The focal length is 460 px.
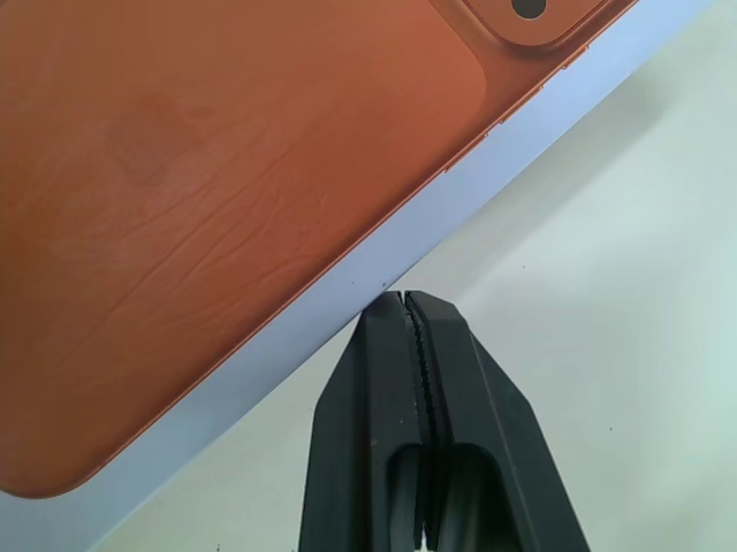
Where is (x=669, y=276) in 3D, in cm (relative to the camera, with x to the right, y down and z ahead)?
(10.2, 0.0, 15.0)

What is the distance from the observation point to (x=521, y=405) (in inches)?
2.62

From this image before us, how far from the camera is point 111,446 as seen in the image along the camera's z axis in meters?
0.09

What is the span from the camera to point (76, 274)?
0.10m

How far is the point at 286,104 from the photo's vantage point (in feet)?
0.33

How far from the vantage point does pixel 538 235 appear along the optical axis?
14.6cm

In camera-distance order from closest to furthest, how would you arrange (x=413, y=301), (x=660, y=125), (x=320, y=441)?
(x=320, y=441), (x=413, y=301), (x=660, y=125)

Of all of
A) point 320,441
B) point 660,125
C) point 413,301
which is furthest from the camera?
point 660,125

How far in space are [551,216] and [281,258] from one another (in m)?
0.09

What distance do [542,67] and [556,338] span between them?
0.268ft

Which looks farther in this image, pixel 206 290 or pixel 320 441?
pixel 206 290

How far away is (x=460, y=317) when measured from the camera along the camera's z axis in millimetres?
81

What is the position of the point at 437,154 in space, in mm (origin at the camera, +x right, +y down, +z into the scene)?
(17, -27, 101)

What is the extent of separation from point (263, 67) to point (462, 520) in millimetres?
95

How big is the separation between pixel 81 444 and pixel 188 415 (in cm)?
2.9

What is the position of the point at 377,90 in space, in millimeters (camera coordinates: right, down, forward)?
(3, -41, 101)

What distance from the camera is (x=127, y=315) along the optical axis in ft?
0.31

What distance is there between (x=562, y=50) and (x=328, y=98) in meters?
0.05

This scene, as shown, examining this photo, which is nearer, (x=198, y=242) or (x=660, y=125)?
(x=198, y=242)

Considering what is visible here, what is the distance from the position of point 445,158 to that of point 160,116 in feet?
0.21

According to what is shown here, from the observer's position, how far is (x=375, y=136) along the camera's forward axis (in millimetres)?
100

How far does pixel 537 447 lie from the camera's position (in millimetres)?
61

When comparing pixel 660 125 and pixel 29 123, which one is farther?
pixel 660 125
